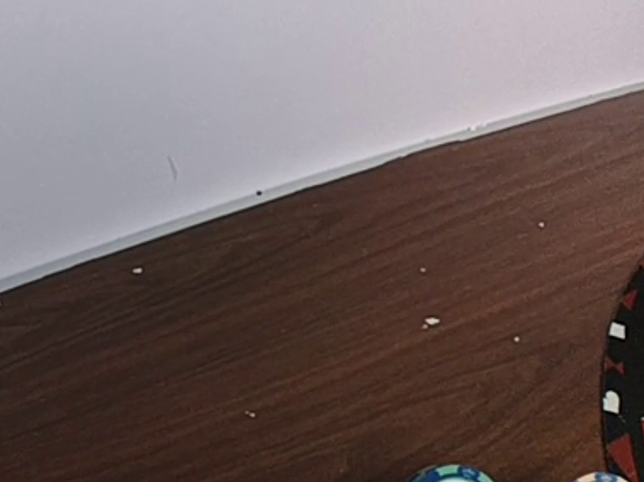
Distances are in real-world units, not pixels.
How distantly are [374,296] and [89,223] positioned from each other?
0.792 ft

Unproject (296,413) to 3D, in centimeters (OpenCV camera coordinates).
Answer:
(-1.3, 9.6, 30.8)

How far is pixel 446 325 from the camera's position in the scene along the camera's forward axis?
35.3 centimetres

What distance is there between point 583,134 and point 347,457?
0.41 meters

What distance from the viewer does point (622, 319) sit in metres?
0.34

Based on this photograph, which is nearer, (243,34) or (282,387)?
(282,387)

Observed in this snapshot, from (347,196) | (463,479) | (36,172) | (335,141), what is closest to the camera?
(463,479)

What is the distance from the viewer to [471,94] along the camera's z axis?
0.55m

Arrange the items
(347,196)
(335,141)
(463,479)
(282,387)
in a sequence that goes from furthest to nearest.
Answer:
1. (335,141)
2. (347,196)
3. (282,387)
4. (463,479)

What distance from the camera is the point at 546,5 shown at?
1.721 feet

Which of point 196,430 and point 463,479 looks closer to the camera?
point 463,479

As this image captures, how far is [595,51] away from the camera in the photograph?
0.59 meters

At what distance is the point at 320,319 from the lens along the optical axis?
1.187ft

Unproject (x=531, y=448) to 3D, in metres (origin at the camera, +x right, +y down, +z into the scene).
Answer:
(0.114, 0.109, 0.280)

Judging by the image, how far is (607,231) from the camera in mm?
416

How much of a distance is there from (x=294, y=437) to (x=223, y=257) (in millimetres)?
163

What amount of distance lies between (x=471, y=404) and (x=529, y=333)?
68mm

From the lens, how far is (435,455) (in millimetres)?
282

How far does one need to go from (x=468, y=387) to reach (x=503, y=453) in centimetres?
4.7

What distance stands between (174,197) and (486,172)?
270 millimetres

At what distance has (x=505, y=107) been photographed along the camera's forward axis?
0.58 meters

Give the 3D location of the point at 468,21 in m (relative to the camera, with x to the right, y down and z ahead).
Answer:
(0.138, -0.203, 0.495)

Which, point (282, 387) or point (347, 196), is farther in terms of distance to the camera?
point (347, 196)
